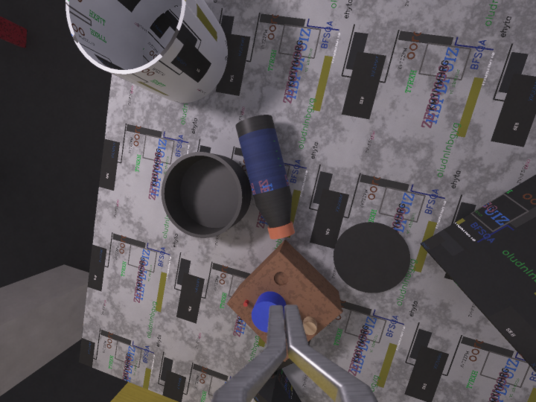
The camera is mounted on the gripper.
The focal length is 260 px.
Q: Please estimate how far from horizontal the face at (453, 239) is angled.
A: around 42 deg
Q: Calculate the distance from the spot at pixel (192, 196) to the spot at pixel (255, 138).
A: around 122 millimetres
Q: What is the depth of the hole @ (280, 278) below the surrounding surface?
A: around 4 millimetres
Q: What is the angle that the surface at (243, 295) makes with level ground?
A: around 1 deg
